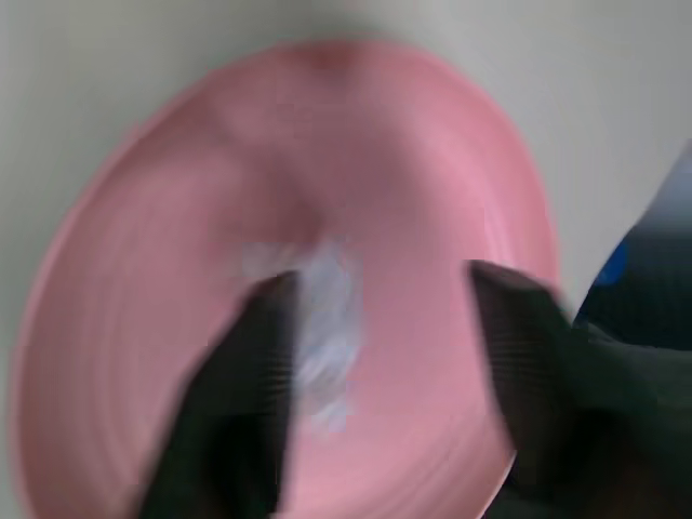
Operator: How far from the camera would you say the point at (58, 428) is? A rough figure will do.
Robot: Around 11 cm.
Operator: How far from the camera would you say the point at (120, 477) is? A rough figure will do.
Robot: Around 12 cm.
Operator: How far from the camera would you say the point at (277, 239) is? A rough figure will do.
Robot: Around 14 cm.
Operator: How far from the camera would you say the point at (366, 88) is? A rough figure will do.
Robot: Around 15 cm.
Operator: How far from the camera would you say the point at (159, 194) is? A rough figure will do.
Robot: Around 12 cm.
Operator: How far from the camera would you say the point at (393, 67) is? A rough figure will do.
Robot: Around 15 cm.
